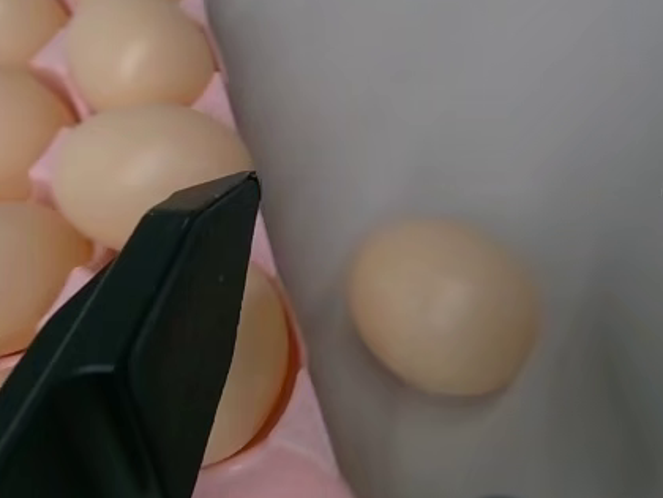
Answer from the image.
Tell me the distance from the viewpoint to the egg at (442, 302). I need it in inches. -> 5.0 inches.
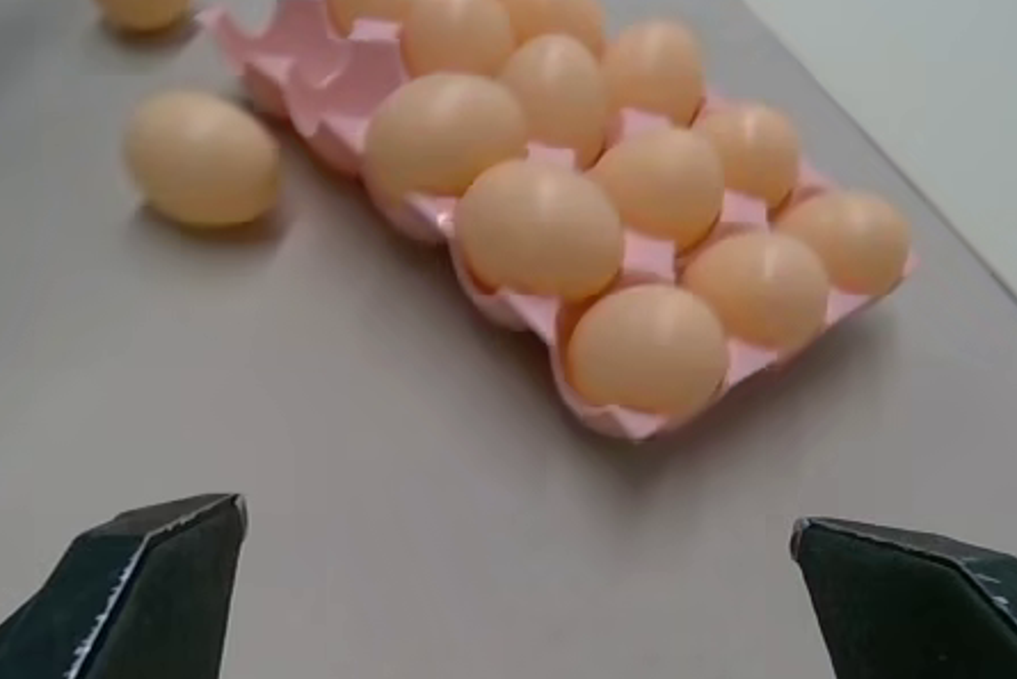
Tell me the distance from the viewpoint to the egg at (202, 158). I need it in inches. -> 10.5 inches.
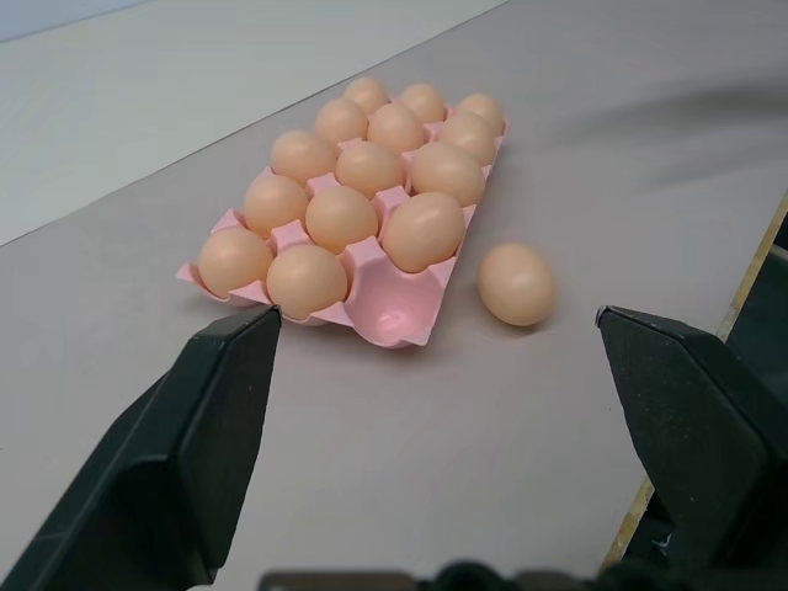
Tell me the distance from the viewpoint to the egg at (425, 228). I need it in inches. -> 9.7 inches.
